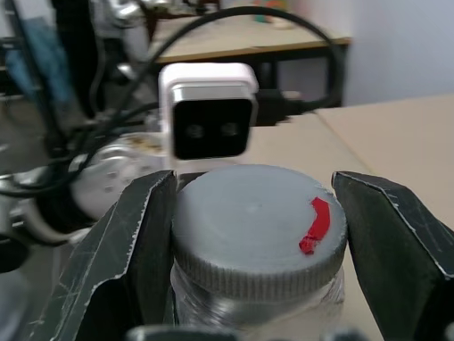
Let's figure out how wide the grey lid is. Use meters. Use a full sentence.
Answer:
The grey lid is approximately 0.042m in width.
